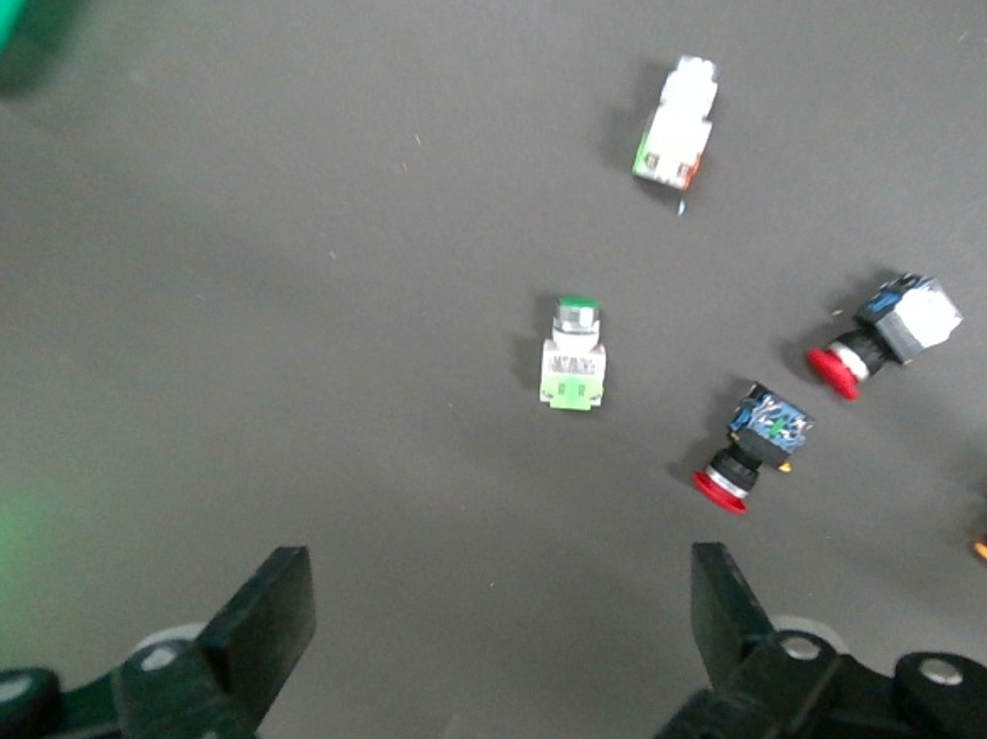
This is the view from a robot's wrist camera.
> Would the hand remain short of the green buttons following a 4 inches forward move along its axis?
Yes.
> Should the end effector go left or right so it's aligned with the green buttons? Answer in a sentence.
The green buttons lies to the gripper's right.
